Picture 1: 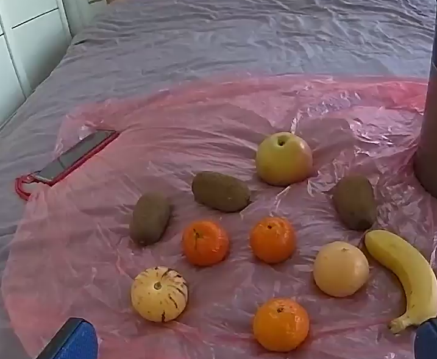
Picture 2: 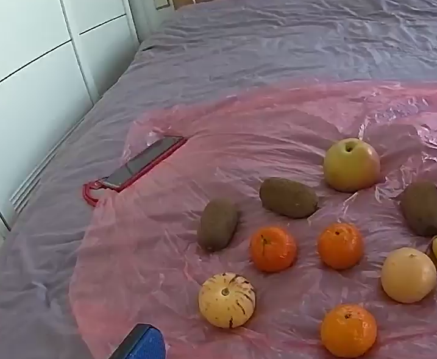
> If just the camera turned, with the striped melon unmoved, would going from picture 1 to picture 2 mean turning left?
Yes
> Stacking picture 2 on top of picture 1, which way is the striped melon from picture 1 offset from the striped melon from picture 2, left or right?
Left
